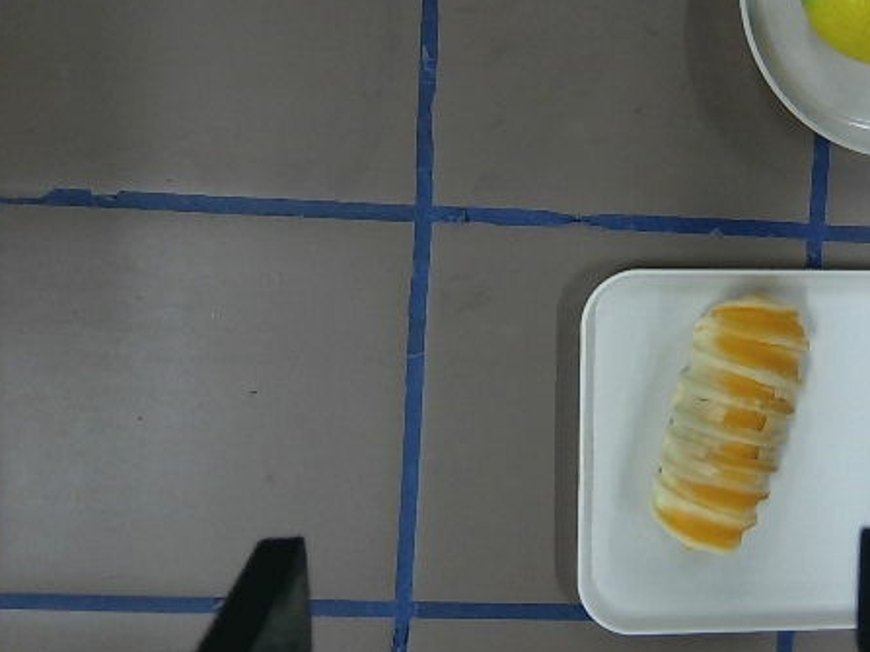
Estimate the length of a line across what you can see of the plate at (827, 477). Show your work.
Real span: about 22.4 cm
Edge pixels: (827, 271), (827, 627)
Apparent span = 627 - 271 = 356 px
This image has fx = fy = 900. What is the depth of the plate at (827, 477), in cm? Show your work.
Distance = focal length * real span / apparent span = 900 * 22.4 / 356 = 56.6 cm
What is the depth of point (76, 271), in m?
0.521
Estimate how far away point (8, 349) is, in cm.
52.0
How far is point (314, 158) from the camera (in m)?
0.528
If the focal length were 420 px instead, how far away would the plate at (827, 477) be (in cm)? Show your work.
Distance = focal length * real span / apparent span = 420 * 22.4 / 356 = 26.4 cm
